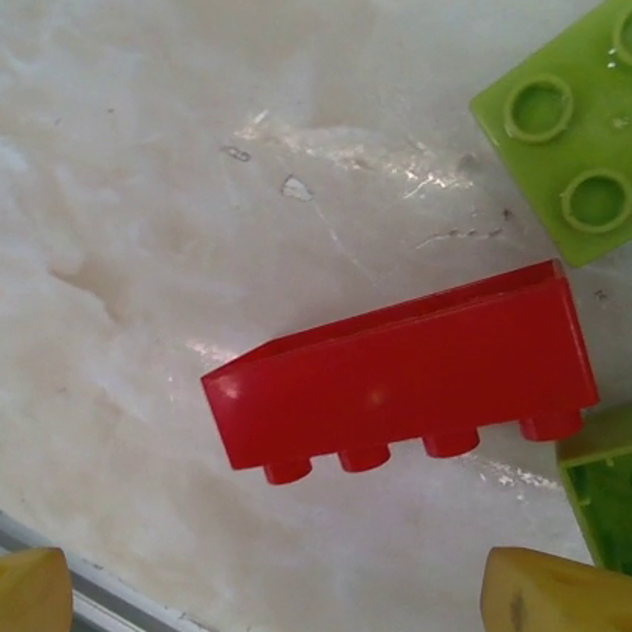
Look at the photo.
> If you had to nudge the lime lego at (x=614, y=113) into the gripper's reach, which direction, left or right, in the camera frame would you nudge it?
left
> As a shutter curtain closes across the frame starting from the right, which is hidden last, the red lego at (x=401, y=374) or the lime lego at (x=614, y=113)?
the red lego
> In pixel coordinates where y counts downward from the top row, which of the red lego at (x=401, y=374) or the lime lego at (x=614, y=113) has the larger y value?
the red lego
